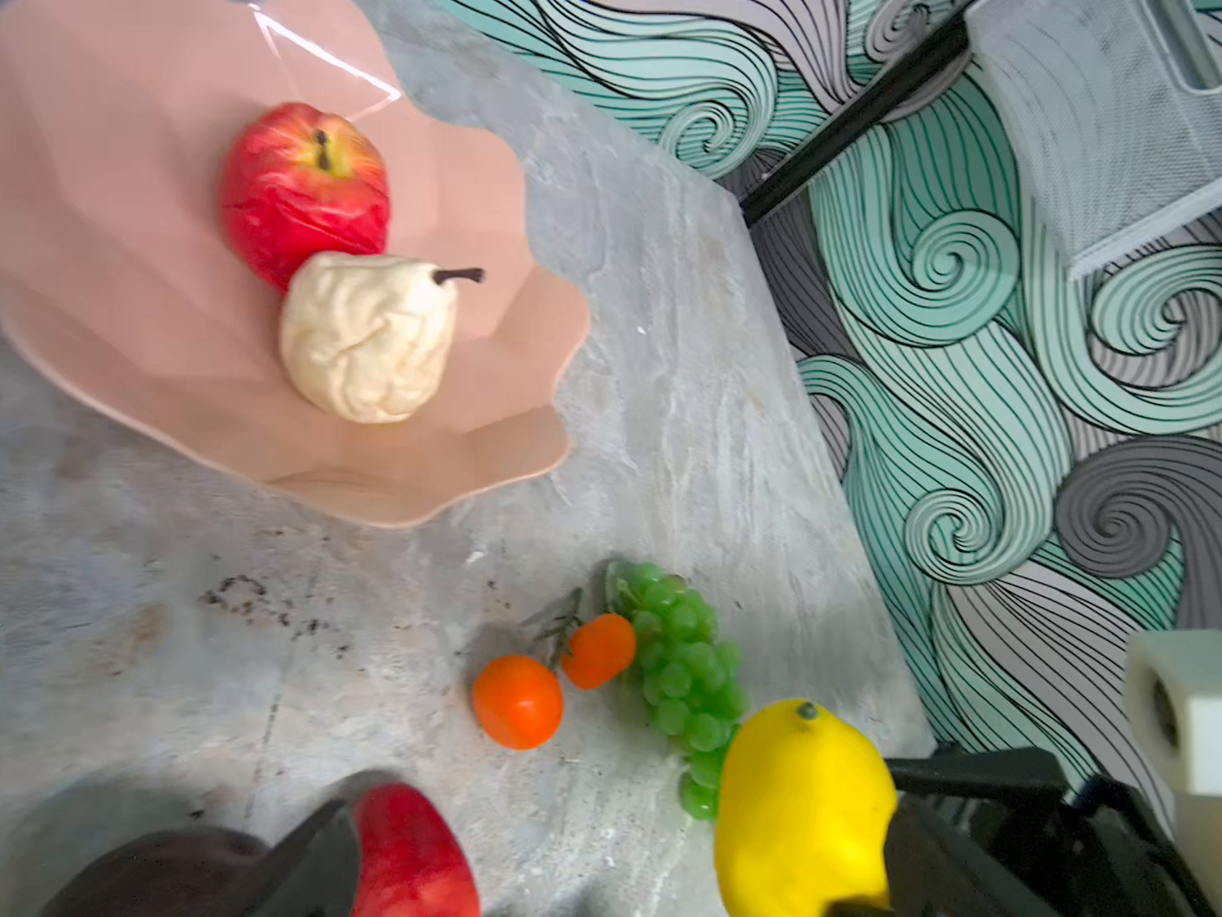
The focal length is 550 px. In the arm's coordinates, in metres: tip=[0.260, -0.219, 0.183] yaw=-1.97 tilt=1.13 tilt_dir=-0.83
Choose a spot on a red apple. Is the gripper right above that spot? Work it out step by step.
Red apple: pixel (301, 196)
Where the gripper would land: (301, 831)
Error right in the image ~ -0.072 m
Error up in the image ~ 0.209 m
Image right, in the arm's axes = (cos(yaw), sin(yaw)) = (cos(-1.97), sin(-1.97)) = (-0.389, -0.921)
Image up, in the arm's axes = (-sin(yaw), cos(yaw)) = (0.921, -0.389)
Move = error right * image right + error up * image up = -0.072 * (-0.389, -0.921) + 0.209 * (0.921, -0.389) = (0.220, -0.015) m
New position = tip + move = (0.260, -0.219) + (0.220, -0.015) = (0.480, -0.234) m
Distance to move = sqrt(0.220**2 + (-0.015)**2) = 0.221 m
Lined up (within 0.02 m)? 0.221 >= 0.02, so no
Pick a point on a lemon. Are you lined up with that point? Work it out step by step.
Lemon: pixel (805, 781)
Where the gripper would land: (301, 831)
Error right in the image ~ 0.100 m
Error up in the image ~ 0.012 m
Image right, in the arm's axes = (cos(yaw), sin(yaw)) = (cos(-1.97), sin(-1.97)) = (-0.389, -0.921)
Image up, in the arm's axes = (-sin(yaw), cos(yaw)) = (0.921, -0.389)
Move = error right * image right + error up * image up = 0.100 * (-0.389, -0.921) + 0.012 * (0.921, -0.389) = (-0.028, -0.097) m
New position = tip + move = (0.260, -0.219) + (-0.028, -0.097) = (0.232, -0.316) m
Distance to move = sqrt((-0.028)**2 + (-0.097)**2) = 0.101 m
Lined up (within 0.02 m)? 0.101 >= 0.02, so no
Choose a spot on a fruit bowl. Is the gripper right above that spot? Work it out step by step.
Fruit bowl: pixel (77, 114)
Where the gripper would land: (301, 831)
Error right in the image ~ -0.142 m
Error up in the image ~ 0.218 m
Image right, in the arm's axes = (cos(yaw), sin(yaw)) = (cos(-1.97), sin(-1.97)) = (-0.389, -0.921)
Image up, in the arm's axes = (-sin(yaw), cos(yaw)) = (0.921, -0.389)
Move = error right * image right + error up * image up = -0.142 * (-0.389, -0.921) + 0.218 * (0.921, -0.389) = (0.256, 0.046) m
New position = tip + move = (0.260, -0.219) + (0.256, 0.046) = (0.516, -0.173) m
Distance to move = sqrt(0.256**2 + 0.046**2) = 0.260 m
Lined up (within 0.02 m)? 0.260 >= 0.02, so no
